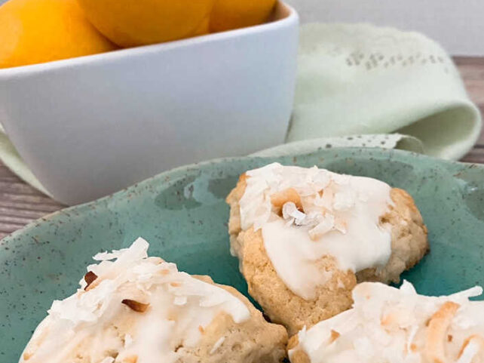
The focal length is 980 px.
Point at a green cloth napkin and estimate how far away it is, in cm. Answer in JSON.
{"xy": [381, 88], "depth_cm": 48.8}
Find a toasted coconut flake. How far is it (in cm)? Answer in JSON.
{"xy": [439, 334], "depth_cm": 26.2}
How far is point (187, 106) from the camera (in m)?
0.41
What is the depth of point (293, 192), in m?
0.34
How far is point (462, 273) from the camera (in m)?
0.34
